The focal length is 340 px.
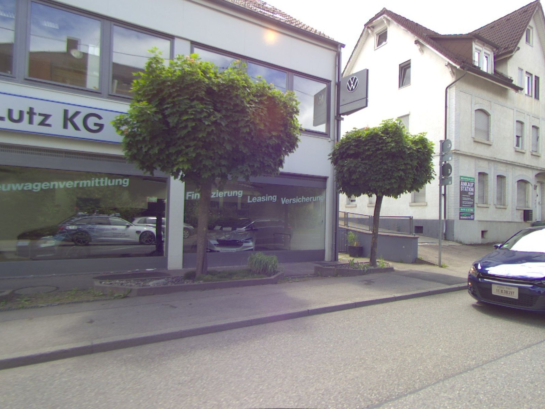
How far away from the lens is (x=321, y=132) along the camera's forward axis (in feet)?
38.0

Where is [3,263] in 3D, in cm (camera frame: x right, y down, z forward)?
(-589, 124, 760)

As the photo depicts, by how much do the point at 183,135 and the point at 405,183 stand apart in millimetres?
6693

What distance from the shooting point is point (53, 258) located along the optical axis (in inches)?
318

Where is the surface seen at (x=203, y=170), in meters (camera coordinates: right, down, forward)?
(-1.35, -0.64, 6.64)

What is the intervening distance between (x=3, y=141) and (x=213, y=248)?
213 inches

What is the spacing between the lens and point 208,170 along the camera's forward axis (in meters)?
6.98

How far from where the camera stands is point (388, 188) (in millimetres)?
10003

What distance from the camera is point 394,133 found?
27.6ft

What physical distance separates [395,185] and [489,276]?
4697mm

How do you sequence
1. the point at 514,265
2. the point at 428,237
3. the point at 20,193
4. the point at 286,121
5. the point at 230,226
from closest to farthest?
1. the point at 514,265
2. the point at 286,121
3. the point at 230,226
4. the point at 20,193
5. the point at 428,237

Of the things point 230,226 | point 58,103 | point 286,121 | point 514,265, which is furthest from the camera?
point 230,226

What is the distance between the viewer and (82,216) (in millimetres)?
16472

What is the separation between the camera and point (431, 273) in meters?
7.65

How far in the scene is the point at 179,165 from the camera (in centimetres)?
653

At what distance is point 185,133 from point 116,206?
1973cm

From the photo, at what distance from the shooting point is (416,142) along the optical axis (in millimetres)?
8654

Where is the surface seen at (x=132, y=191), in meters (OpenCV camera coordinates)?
(-5.86, -0.53, 14.36)

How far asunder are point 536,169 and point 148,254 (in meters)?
21.1

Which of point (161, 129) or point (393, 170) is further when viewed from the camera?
point (393, 170)

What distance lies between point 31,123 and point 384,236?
1069cm

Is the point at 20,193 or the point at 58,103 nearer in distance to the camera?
the point at 58,103
